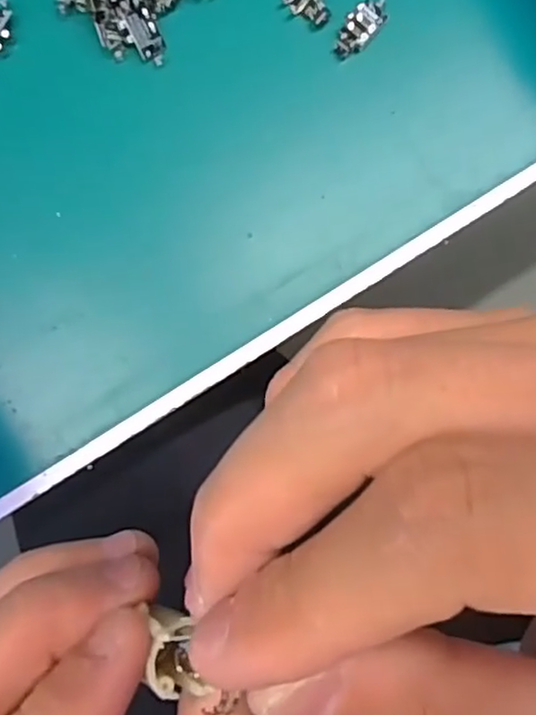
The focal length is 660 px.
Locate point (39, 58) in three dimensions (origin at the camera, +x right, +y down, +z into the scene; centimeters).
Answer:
(-8.3, -10.9, 24.0)

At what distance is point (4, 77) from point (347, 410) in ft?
0.699

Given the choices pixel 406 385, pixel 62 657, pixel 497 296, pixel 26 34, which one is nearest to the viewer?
pixel 406 385

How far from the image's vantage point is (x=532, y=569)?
0.077 m

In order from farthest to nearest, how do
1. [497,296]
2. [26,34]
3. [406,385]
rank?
[497,296] → [26,34] → [406,385]

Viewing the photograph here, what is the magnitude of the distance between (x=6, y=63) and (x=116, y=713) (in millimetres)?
219

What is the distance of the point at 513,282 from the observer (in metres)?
1.092

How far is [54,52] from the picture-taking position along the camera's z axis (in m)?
0.240

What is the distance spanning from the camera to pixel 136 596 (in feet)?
0.423

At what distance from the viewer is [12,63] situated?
0.785ft

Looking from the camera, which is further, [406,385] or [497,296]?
[497,296]

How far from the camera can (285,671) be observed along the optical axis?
93 mm

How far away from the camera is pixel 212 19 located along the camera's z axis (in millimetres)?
246

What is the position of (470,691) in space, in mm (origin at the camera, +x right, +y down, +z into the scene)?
(31, 51, 103)

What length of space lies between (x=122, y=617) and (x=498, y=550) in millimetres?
74

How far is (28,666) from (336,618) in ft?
0.196

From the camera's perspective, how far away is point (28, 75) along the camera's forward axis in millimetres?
241

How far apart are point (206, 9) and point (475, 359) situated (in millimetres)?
207

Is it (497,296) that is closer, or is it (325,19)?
(325,19)

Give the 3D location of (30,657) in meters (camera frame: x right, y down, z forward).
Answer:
(-0.041, 0.051, 0.118)

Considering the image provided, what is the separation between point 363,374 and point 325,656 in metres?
0.038

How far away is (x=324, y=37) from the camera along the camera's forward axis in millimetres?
249
